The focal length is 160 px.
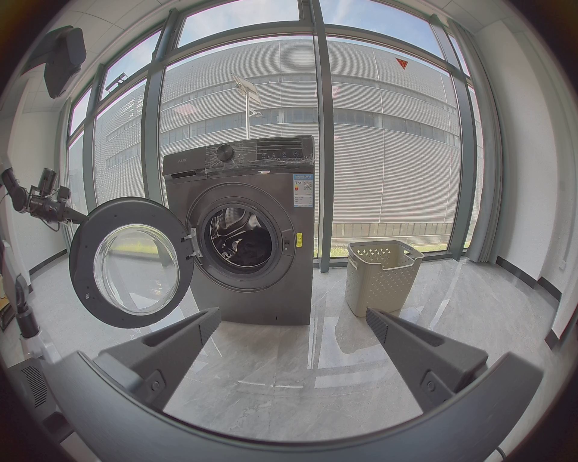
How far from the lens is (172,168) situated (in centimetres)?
48.6

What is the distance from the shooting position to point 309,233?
0.553 m

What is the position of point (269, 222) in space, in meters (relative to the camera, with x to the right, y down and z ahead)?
(-0.070, -0.029, 0.552)

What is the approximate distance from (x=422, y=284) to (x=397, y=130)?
1187 millimetres

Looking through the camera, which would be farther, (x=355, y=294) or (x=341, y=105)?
(x=341, y=105)

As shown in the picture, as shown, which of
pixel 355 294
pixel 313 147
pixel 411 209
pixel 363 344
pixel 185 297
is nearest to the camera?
pixel 313 147

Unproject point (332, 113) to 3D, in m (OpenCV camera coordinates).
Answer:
(0.274, -0.745, 0.838)

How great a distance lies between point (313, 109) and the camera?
96.0 cm

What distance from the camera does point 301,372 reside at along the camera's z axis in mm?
482

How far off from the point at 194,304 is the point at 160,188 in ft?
3.529

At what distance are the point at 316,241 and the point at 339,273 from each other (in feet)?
1.004

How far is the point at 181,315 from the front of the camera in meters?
0.735

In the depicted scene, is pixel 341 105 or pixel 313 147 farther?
pixel 341 105

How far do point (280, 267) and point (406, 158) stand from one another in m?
1.267

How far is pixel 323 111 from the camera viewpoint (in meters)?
0.834

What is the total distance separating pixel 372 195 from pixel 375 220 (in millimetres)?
204

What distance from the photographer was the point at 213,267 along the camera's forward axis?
0.627 m

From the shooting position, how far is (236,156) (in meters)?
0.473

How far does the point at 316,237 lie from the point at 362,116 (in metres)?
0.988

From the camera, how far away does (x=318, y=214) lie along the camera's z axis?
1115 mm

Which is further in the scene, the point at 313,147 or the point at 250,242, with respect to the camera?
the point at 250,242

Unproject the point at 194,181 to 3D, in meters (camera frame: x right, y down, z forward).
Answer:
(-0.347, -0.181, 0.505)

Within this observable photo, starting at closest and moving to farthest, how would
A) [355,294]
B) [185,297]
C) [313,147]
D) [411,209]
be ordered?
[313,147]
[355,294]
[185,297]
[411,209]
